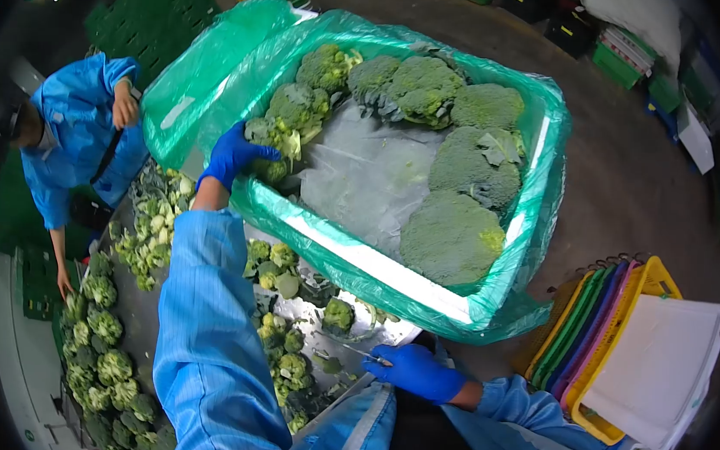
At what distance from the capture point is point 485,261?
0.895 feet

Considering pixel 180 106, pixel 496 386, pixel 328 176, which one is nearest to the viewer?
pixel 496 386

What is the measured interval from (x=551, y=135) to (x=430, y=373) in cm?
38.8

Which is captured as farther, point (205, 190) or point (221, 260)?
point (205, 190)

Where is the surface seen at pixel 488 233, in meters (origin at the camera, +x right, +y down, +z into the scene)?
(0.142, 0.010, 0.271)

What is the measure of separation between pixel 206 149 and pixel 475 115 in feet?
1.523

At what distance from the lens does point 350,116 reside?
0.531 m

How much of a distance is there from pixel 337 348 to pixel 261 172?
404 millimetres

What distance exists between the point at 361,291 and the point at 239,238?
0.170 m

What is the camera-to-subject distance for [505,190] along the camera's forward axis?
0.992 feet

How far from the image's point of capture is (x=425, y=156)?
1.526 feet

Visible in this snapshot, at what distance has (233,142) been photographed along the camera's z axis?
370mm

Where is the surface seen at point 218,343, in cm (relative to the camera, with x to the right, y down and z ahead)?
(-14.1, 11.9, 21.9)

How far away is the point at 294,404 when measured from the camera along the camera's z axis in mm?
427

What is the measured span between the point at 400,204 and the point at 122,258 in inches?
38.84

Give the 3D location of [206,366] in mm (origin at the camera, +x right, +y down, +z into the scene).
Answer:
(-140, 131, 190)

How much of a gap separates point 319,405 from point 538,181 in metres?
0.575

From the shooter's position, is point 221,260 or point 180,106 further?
point 180,106

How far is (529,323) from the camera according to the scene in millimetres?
275

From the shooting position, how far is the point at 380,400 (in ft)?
1.017

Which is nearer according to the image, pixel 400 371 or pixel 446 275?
pixel 446 275

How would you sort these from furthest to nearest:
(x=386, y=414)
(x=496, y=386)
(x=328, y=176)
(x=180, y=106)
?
(x=180, y=106) → (x=328, y=176) → (x=496, y=386) → (x=386, y=414)

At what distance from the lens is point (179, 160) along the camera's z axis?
53.4cm
